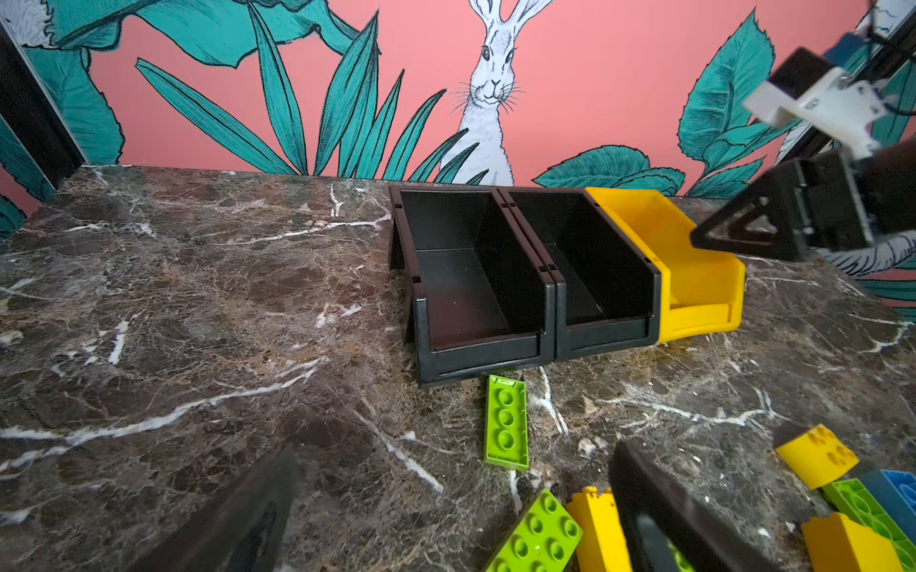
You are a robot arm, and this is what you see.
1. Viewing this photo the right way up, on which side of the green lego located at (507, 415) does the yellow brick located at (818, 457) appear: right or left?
Right
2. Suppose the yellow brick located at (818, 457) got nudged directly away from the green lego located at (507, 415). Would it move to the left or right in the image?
Right
